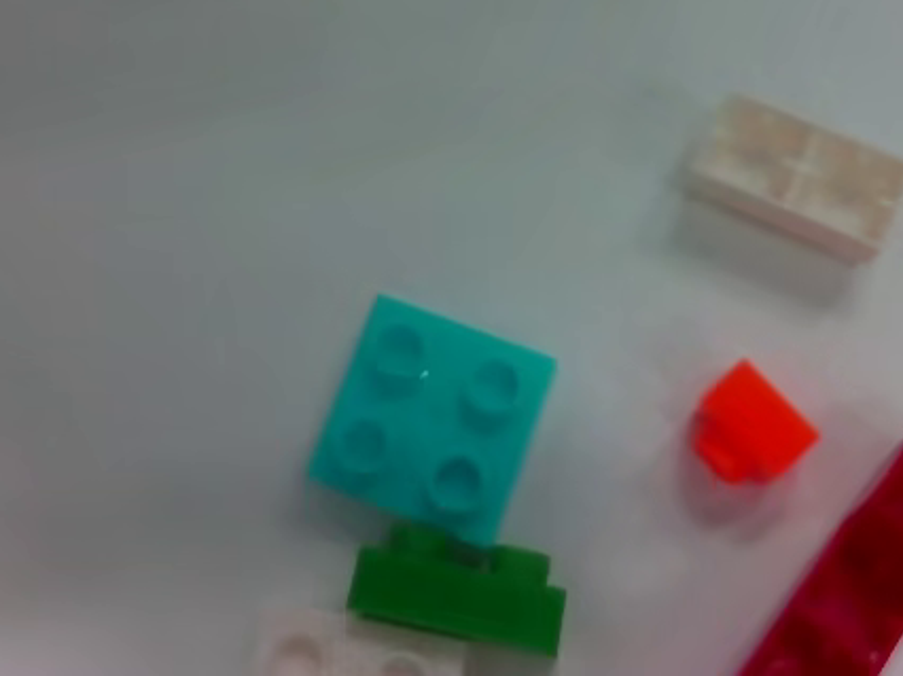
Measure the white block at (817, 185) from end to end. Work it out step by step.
Physical span: about 2.9 cm
Opposite edges: (711, 137), (890, 218)
Span in pixels = sqrt((890 - 711)^2 + (218 - 137)^2) = 196 px
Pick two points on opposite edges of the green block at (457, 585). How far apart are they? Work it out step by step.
Physical span: about 3.0 cm
Opposite edges: (357, 563), (562, 609)
Span in pixels = sqrt((562 - 357)^2 + (609 - 563)^2) = 210 px
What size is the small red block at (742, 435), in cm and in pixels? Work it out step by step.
Physical span: about 1.5 cm
Opposite edges: (710, 468), (782, 396)
Span in pixels = sqrt((782 - 710)^2 + (468 - 396)^2) = 102 px
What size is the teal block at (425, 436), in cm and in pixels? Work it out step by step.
Physical span: about 3.0 cm
Opposite edges: (396, 516), (466, 327)
Span in pixels = sqrt((466 - 396)^2 + (516 - 327)^2) = 202 px
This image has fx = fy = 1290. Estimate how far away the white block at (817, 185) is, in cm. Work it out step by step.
Depth = focal length * physical span / span in pixels = 1290 * 2.9 / 196 = 19.1 cm
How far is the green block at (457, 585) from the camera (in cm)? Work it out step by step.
Depth = focal length * physical span / span in pixels = 1290 * 3.0 / 210 = 18.4 cm
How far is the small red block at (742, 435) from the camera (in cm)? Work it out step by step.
Depth = focal length * physical span / span in pixels = 1290 * 1.5 / 102 = 19.0 cm
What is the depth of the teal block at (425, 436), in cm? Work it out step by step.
Depth = focal length * physical span / span in pixels = 1290 * 3.0 / 202 = 19.2 cm
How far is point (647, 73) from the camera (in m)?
0.221
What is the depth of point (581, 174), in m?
0.216
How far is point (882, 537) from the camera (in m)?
0.186
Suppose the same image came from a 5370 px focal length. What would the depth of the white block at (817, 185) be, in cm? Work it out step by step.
Depth = focal length * physical span / span in pixels = 5370 * 2.9 / 196 = 79.5 cm
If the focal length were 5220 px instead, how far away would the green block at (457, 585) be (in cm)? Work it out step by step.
Depth = focal length * physical span / span in pixels = 5220 * 3.0 / 210 = 74.6 cm
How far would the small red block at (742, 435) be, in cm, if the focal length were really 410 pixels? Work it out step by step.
Depth = focal length * physical span / span in pixels = 410 * 1.5 / 102 = 6.0 cm
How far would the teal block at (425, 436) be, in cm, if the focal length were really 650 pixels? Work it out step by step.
Depth = focal length * physical span / span in pixels = 650 * 3.0 / 202 = 9.7 cm
